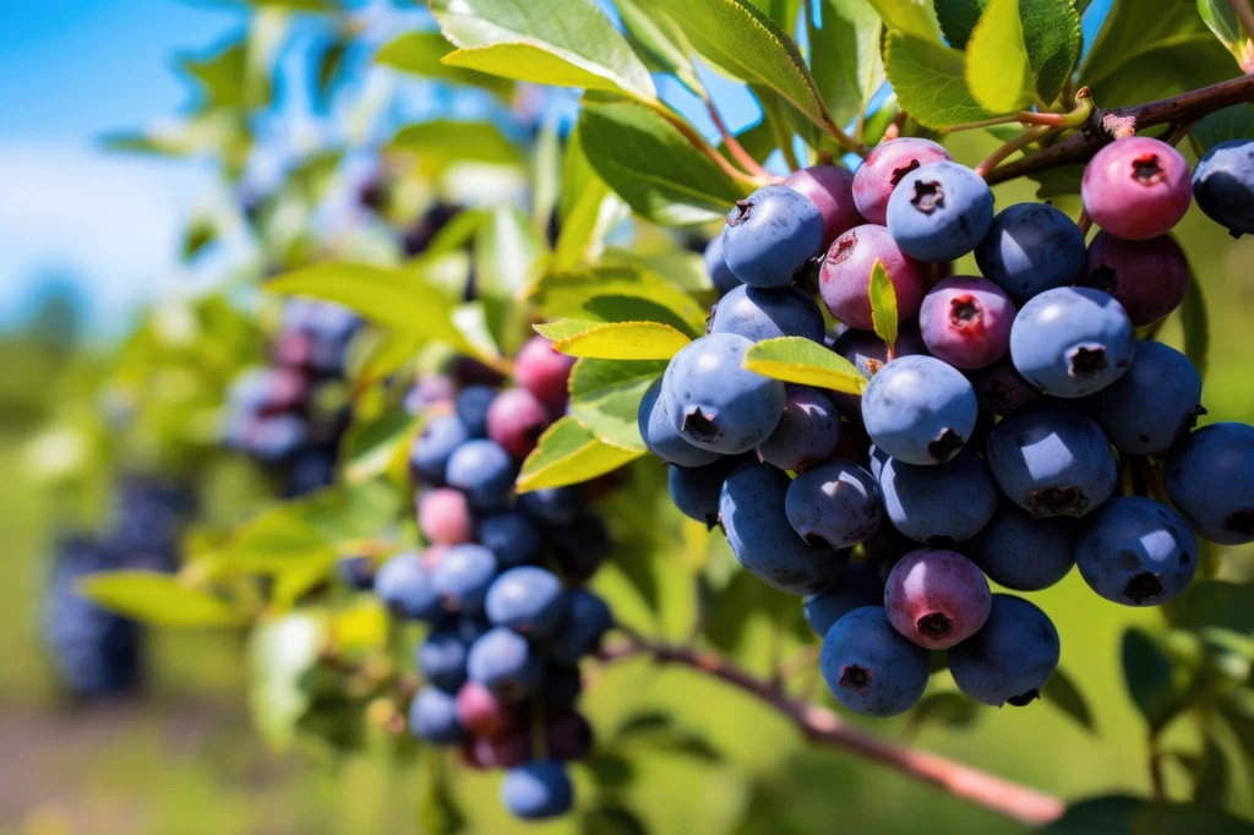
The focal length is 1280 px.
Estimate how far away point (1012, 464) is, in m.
0.14
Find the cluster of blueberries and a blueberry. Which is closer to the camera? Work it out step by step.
Cluster of blueberries: at (499, 582), depth ~ 21.3 cm
Blueberry: at (773, 533), depth ~ 14.6 cm
Depths: 14.6 < 21.3
Closer to the camera: blueberry
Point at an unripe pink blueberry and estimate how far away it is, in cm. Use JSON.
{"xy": [1137, 189], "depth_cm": 13.3}
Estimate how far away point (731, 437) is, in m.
0.14
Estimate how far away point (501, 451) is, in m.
0.21
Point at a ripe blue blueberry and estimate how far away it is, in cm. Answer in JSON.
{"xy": [1052, 460], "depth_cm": 13.5}
